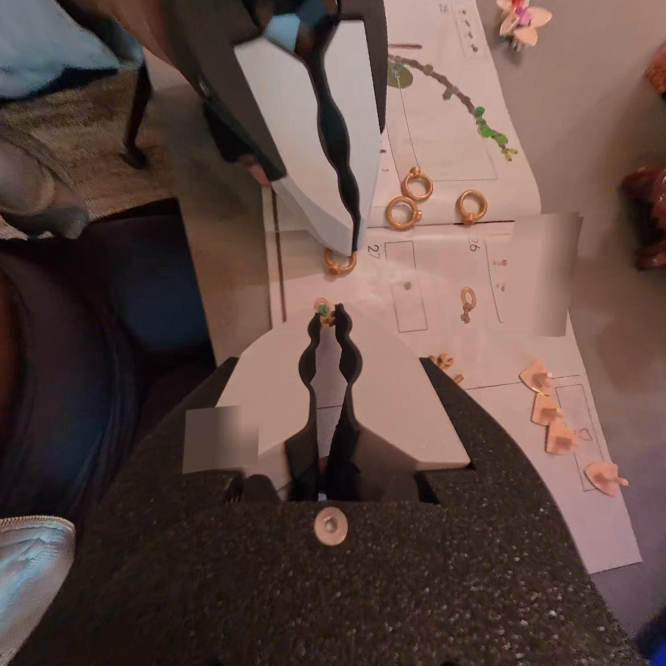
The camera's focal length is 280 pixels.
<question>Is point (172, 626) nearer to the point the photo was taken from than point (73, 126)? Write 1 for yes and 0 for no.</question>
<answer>1</answer>
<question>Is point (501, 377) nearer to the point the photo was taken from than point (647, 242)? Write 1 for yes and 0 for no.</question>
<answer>1</answer>
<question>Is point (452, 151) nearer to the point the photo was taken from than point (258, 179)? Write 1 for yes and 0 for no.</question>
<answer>0</answer>
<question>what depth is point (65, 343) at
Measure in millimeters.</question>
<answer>approx. 196 millimeters</answer>
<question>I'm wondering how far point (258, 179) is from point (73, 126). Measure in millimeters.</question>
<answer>approx. 1261 millimeters</answer>
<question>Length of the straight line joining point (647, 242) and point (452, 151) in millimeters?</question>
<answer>approx. 145 millimeters</answer>
